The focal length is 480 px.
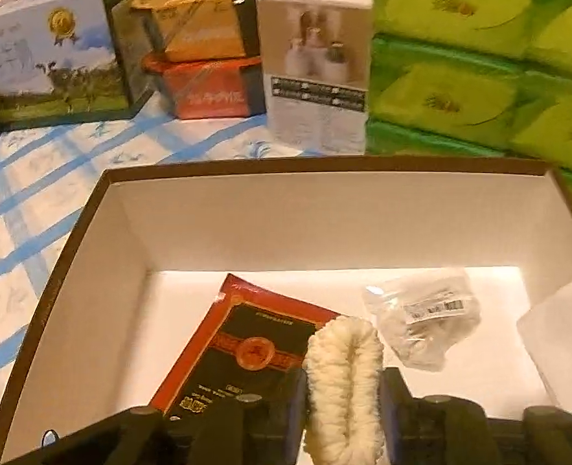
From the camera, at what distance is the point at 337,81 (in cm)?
47.3

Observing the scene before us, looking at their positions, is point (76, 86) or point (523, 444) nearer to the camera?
point (523, 444)

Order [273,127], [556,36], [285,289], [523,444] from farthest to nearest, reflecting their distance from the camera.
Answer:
[273,127], [285,289], [556,36], [523,444]

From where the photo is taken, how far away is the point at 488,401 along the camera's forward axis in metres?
0.312

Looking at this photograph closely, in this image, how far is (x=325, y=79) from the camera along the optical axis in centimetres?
47.9

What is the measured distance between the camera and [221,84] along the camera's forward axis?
594 mm

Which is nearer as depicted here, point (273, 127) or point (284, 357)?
point (284, 357)

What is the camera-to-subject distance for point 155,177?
1.184ft

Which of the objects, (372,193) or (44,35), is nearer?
(372,193)

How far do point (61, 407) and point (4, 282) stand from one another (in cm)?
24.4

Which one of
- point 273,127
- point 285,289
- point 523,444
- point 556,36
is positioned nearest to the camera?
point 523,444

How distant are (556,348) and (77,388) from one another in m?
0.291

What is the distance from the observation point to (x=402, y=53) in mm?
387

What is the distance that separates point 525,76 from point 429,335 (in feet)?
0.729

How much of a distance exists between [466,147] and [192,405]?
0.314 m

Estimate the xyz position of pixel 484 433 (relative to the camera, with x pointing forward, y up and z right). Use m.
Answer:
(0.082, -0.039, 0.038)

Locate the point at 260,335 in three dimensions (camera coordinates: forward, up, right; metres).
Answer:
(0.374, -0.080, -0.021)

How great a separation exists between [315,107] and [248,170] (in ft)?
0.628

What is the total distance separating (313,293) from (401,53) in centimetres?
21.8

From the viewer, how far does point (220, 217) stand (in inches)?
14.99

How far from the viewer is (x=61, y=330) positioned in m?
0.284

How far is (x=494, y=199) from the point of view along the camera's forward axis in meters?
0.346

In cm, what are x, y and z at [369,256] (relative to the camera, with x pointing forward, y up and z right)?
(40.1, -2.0, 7.0)
